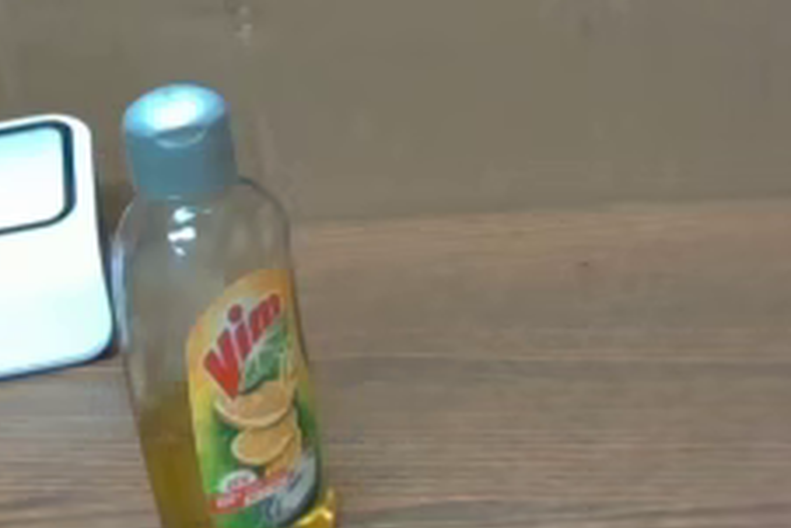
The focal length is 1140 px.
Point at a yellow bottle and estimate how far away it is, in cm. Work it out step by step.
Pixel: (201, 246)
Edges: (123, 357), (299, 326)
Apparent span = √((299 − 123)² + (357 − 326)²) = 179 px
Physical span ≈ 5.5 cm
Depth = focal length × physical span / apparent span = 1140 × 5.5 / 179 = 35.0 cm
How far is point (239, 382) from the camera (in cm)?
34.2
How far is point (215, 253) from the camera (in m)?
0.330
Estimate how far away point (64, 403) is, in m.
0.506
